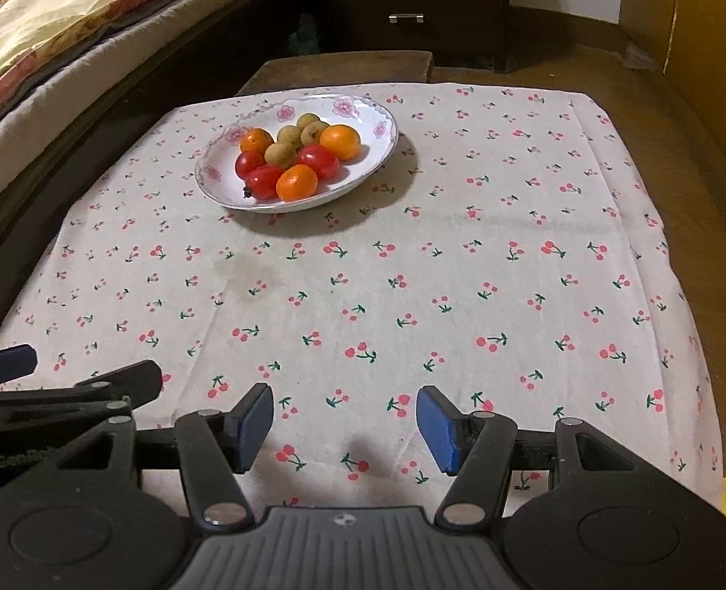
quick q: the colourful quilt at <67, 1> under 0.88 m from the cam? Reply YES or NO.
YES
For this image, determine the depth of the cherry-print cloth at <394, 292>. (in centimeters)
It's roughly 27.3 cm from the lens.
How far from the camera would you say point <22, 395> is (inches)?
It's about 4.1 in away.
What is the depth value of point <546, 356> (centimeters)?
The camera is 22.9 cm from point <546, 356>.
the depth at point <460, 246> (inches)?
I'd estimate 11.3 in.
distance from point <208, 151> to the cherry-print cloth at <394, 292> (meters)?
That's roughly 0.234 m.
